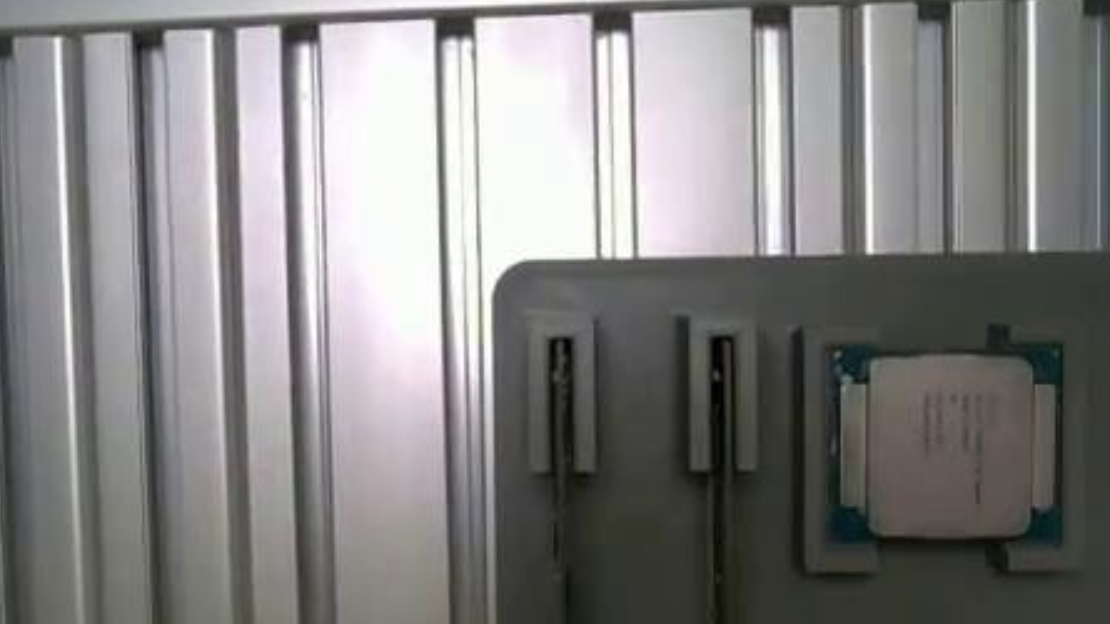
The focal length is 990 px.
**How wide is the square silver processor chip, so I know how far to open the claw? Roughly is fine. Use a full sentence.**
Side to side, the width of the square silver processor chip is about 38 mm.

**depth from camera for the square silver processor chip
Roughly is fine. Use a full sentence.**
The picture puts the square silver processor chip at a depth of 224 mm.

